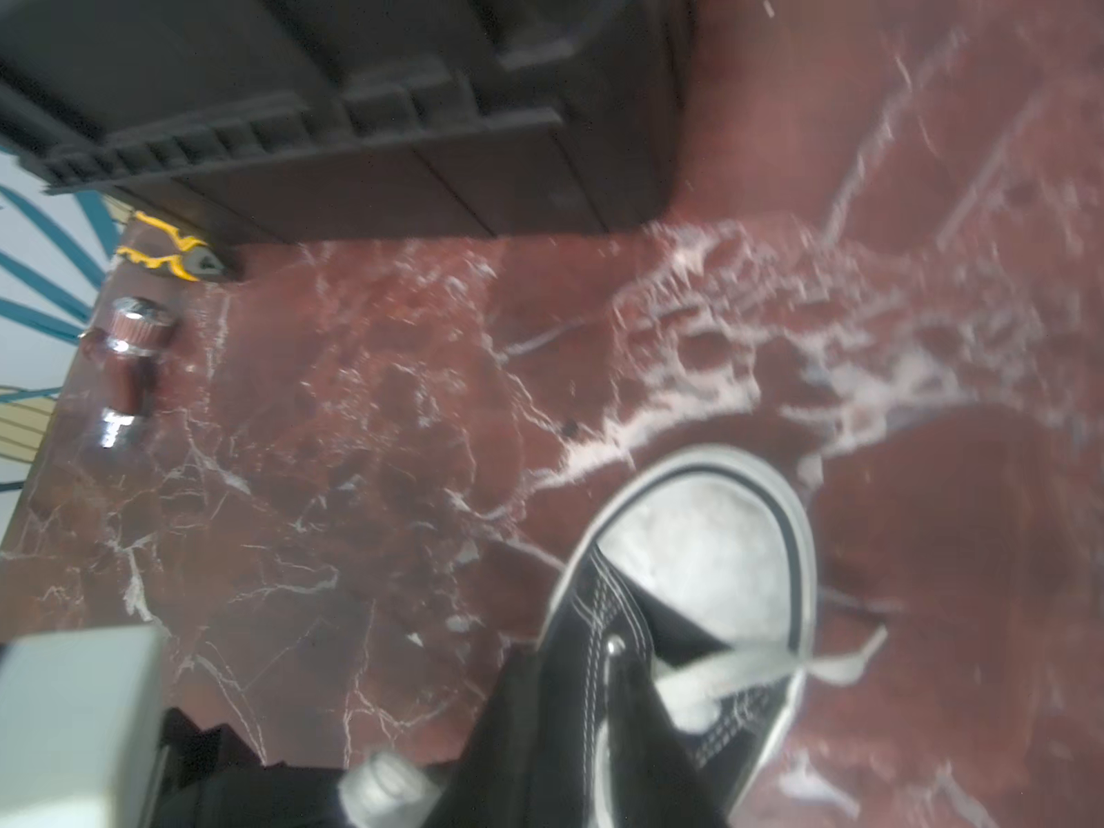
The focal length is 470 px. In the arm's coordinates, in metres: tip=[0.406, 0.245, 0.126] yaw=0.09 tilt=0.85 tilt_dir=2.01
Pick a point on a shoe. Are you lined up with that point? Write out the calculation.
Shoe: at (684, 596)
Going straight down, the gripper lands at: (648, 632)
Error right in the picture: about 0.013 m
Error up in the picture: about 0.012 m
Picture right, in the arm's axes = (cos(yaw), sin(yaw)) = (cos(0.09), sin(0.09)) = (0.996, 0.090)
Picture up, in the arm's axes = (-sin(yaw), cos(yaw)) = (-0.090, 0.996)
Move = error right * picture right + error up * picture up = 0.013 * (0.996, 0.090) + 0.012 * (-0.090, 0.996) = (0.012, 0.013) m
New position = tip + move = (0.406, 0.245) + (0.012, 0.013) = (0.418, 0.258) m
Distance to move = sqrt(0.012^2 + 0.013^2) = 0.018 m
Lined up (within 0.02 m)? 0.018 < 0.02, so yes
